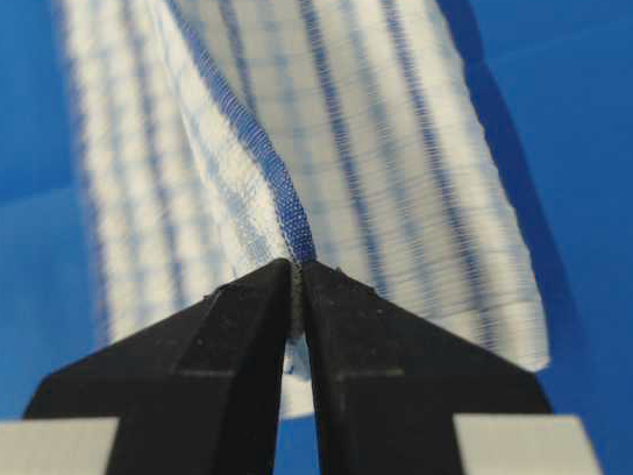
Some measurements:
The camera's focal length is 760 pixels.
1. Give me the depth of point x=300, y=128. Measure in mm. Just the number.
247
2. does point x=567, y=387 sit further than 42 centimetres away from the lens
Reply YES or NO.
NO
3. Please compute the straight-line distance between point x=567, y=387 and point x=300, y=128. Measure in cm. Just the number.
11
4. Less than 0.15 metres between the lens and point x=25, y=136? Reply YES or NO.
NO
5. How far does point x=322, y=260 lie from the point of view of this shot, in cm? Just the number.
23
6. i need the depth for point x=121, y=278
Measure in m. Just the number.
0.25
